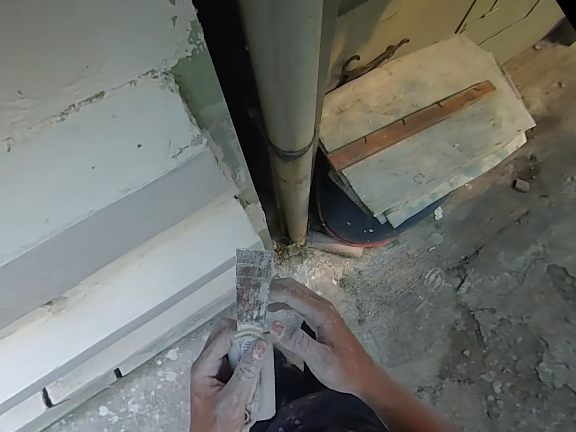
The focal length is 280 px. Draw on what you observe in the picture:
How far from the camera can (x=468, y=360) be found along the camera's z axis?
140.7 centimetres

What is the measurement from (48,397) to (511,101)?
1.406 meters

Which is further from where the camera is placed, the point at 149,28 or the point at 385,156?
the point at 385,156

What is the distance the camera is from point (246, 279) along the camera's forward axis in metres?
0.286

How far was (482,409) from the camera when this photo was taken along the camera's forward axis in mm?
1335

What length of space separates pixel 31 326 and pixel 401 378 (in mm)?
1447

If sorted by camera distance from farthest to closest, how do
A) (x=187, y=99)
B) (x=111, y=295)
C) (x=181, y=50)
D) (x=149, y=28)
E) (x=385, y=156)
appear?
1. (x=385, y=156)
2. (x=111, y=295)
3. (x=187, y=99)
4. (x=181, y=50)
5. (x=149, y=28)

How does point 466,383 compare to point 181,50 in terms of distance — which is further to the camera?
point 466,383

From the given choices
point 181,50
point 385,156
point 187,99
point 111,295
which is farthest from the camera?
point 385,156

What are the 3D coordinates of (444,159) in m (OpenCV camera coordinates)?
(0.418, -0.151, 0.750)

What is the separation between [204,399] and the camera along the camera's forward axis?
10.92 inches

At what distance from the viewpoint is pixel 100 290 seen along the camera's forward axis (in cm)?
44.9

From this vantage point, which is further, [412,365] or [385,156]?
[412,365]

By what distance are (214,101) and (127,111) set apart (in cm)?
9.3

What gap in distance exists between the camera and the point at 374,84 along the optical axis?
0.835 m

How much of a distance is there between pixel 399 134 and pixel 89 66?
0.736 m

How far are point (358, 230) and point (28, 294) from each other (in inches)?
41.08

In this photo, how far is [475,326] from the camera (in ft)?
4.718

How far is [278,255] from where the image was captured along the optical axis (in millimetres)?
1512

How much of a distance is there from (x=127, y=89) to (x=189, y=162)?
0.261ft

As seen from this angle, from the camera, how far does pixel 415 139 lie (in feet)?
2.571

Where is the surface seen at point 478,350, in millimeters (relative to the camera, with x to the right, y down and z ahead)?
(956, 674, 1405)

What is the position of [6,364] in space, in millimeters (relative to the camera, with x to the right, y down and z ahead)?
(-420, 221, 418)
